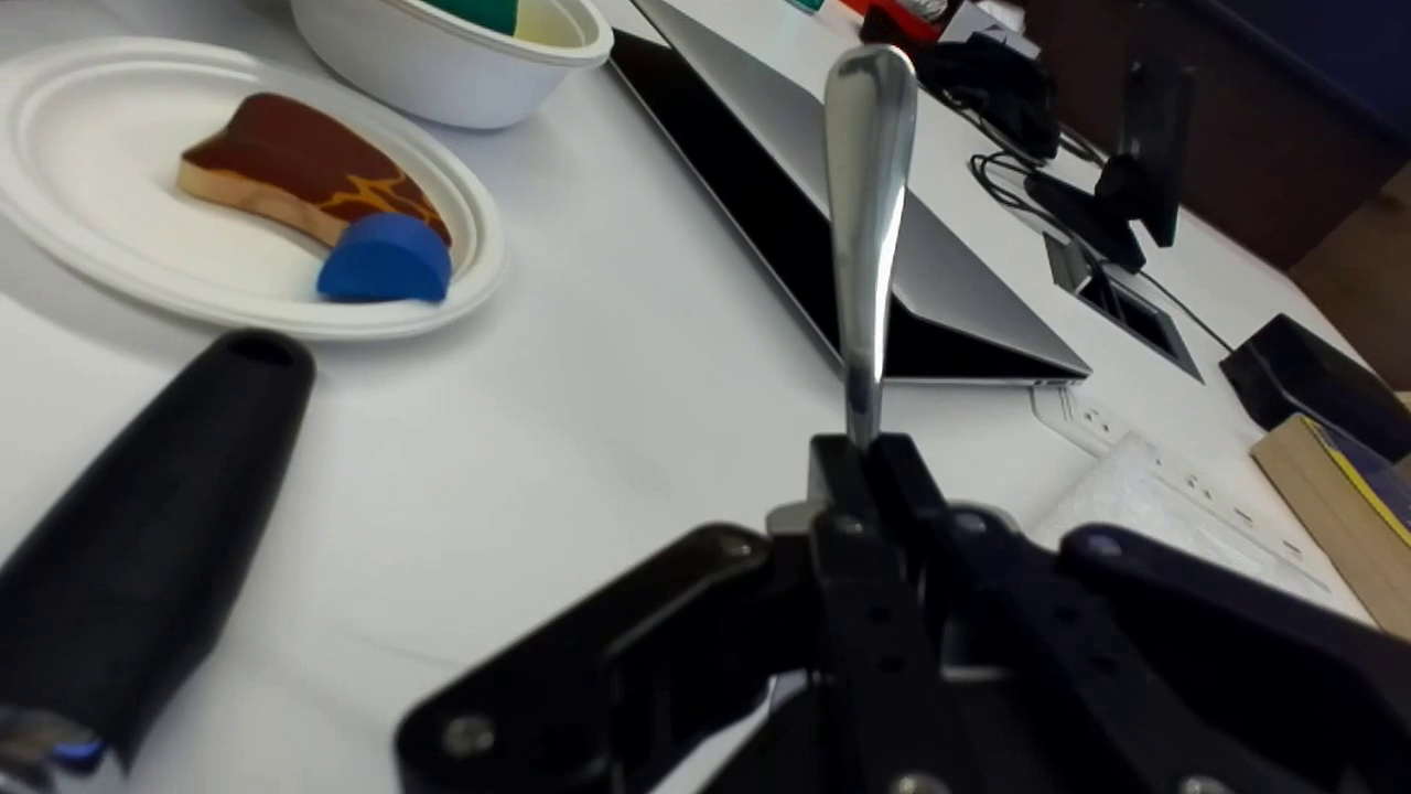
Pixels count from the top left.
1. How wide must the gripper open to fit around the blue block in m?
I'd put it at 0.035 m.
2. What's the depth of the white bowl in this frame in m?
Maybe 0.334 m.
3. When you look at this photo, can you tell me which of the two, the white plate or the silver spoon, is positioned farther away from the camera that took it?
The white plate is further away.
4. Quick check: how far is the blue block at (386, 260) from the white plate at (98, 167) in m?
It comes to 0.090 m.
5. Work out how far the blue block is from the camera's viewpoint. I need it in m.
Somewhere near 0.239 m.
